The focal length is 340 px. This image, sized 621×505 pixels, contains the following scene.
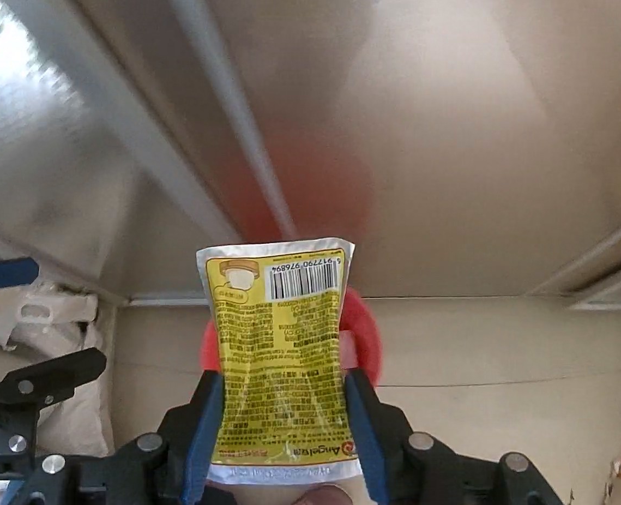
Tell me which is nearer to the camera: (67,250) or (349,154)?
(349,154)

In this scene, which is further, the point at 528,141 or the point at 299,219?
the point at 299,219

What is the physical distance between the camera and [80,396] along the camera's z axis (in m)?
0.474

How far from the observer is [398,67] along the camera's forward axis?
13.5 centimetres

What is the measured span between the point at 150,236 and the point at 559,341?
72.6 cm

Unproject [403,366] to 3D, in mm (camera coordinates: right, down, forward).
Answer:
(165, 196, 544)

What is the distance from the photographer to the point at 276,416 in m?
0.099

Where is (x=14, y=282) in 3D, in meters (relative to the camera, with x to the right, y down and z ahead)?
(-0.201, 0.014, 0.160)

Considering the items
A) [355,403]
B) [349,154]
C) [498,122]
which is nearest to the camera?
[355,403]

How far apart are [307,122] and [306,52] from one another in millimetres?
52

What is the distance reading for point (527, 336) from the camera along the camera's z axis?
20.96 inches

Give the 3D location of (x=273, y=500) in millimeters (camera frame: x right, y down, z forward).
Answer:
(-60, 444, 477)

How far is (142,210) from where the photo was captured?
0.878ft

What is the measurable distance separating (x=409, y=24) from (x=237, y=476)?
7.16 inches

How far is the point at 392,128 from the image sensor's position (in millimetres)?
181

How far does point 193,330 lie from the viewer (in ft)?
1.986

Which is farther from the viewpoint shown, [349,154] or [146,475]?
[349,154]

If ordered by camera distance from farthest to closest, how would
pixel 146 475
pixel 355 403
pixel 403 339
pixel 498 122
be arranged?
pixel 403 339 > pixel 498 122 > pixel 355 403 > pixel 146 475

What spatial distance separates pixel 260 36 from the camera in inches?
4.76

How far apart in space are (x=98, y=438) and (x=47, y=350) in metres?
0.197

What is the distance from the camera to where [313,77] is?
0.479 ft

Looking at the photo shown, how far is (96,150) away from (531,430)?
2.477ft

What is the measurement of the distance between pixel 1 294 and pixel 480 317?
849mm
